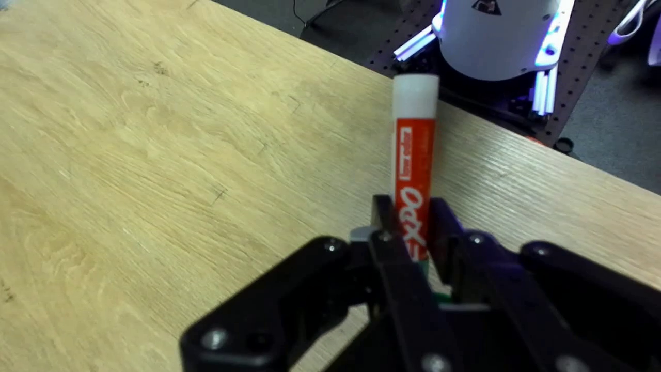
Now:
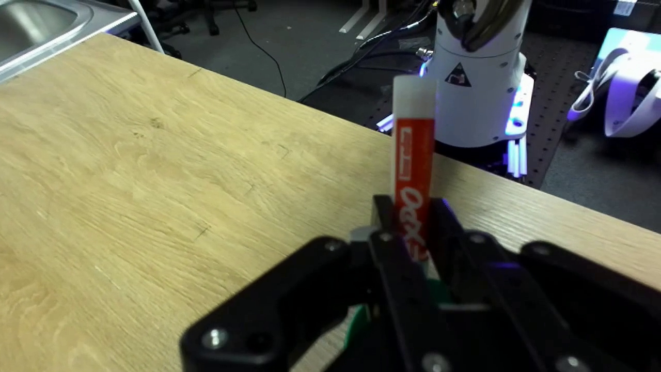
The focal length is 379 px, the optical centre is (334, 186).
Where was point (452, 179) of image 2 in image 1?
[470, 138]
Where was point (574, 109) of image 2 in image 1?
[617, 33]
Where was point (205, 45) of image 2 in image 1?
out of view
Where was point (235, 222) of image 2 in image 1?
[250, 185]
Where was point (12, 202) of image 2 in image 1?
[33, 160]
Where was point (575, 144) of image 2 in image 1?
[612, 72]
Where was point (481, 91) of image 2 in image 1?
[512, 20]
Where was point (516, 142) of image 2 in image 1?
[546, 74]
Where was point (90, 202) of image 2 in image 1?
[107, 160]
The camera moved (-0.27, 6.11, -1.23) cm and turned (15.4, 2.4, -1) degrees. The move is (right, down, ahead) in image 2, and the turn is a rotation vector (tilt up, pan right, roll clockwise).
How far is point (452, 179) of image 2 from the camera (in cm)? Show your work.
In image 1: (470, 138)
Lens distortion: small
With the camera's turn undone = (470, 138) rotated by (-15.4, -2.4, 1) degrees = (453, 243)
Disparity in y = 243 − 179 = 64 px
Pixels from centre = 243 − 186 = 57 px
Depth = (focal length × move down − pixels from centre × move ahead) / disparity = (379 × 6.11 − 57 × (-1.23)) / 64 = (2315.69 − (-70.11)) / 64 = 2385.8 / 64 = 37.3 cm
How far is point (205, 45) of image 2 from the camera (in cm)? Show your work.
In image 1: out of view, so can't triangulate
Depth by eye ≈ 212.0 cm
